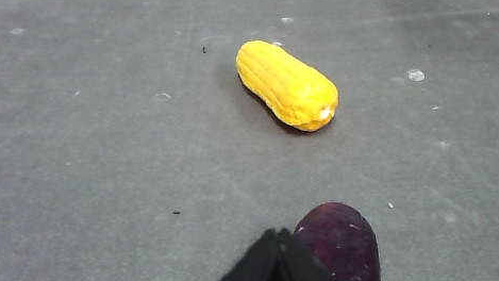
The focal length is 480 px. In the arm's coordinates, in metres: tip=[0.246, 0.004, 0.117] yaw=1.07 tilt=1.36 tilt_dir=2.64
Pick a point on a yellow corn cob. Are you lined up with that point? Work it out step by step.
Yellow corn cob: pixel (287, 83)
Going straight down, the gripper lands: below the image
Gap right in the image: about 0.008 m
Gap up in the image: about 0.243 m
Image right, in the arm's axes = (cos(yaw), sin(yaw)) = (cos(1.07), sin(1.07)) = (0.480, 0.877)
Image up, in the arm's axes = (-sin(yaw), cos(yaw)) = (-0.877, 0.480)
Move = gap right * image right + gap up * image up = 0.008 * (0.480, 0.877) + 0.243 * (-0.877, 0.480) = (-0.209, 0.124) m
Target = tip + move = (0.246, 0.004) + (-0.209, 0.124) = (0.037, 0.128) m
Distance to move = sqrt((-0.209)^2 + 0.124^2) = 0.243 m
Lined up (within 0.02 m)? 0.243 >= 0.02, so no
